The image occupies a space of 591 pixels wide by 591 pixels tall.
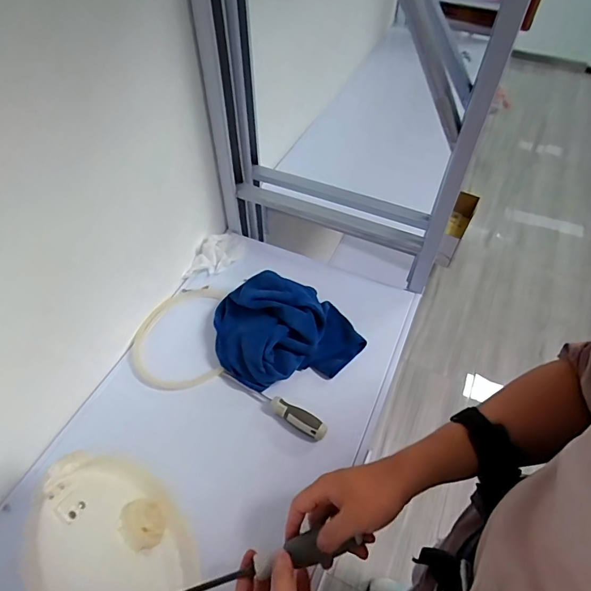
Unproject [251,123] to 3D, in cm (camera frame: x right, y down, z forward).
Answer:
(-8.0, -31.3, 77.0)

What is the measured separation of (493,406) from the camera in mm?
479

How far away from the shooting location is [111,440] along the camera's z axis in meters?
0.594

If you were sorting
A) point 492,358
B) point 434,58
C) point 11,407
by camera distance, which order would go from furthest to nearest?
point 492,358 → point 11,407 → point 434,58

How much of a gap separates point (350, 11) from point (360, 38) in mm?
94

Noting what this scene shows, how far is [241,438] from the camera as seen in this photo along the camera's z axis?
607mm

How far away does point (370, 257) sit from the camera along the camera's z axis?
0.905 m

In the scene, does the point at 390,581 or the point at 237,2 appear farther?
the point at 390,581

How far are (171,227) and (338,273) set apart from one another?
1.057 ft

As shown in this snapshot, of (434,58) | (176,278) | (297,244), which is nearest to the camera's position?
(434,58)

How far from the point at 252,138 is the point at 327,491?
619 mm

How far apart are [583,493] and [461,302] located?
1.941m

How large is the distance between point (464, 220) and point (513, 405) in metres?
1.695

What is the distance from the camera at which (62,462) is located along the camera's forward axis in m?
0.447

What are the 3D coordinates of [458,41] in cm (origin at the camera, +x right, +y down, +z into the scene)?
(54.6, -85.2, 140.9)

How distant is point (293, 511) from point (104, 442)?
0.976ft

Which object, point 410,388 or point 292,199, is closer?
point 292,199

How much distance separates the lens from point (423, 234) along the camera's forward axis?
736 millimetres

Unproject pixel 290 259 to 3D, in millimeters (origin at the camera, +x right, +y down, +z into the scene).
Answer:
(-10, -69, 818)

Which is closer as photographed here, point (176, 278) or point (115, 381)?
point (115, 381)

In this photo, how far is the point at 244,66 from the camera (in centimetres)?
68.2

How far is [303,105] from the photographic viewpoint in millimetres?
1161

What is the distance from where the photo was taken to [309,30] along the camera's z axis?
2.909 feet
